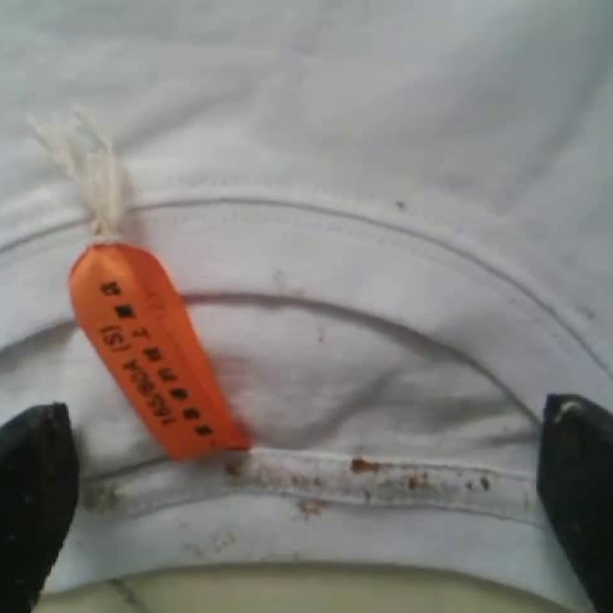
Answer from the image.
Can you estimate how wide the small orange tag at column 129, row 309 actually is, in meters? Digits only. 0.017
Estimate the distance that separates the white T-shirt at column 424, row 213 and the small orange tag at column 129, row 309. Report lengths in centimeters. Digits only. 5.9
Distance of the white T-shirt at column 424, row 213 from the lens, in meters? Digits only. 0.123
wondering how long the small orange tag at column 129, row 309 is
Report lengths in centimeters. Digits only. 4.7
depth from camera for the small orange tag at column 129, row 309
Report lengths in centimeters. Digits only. 11.1
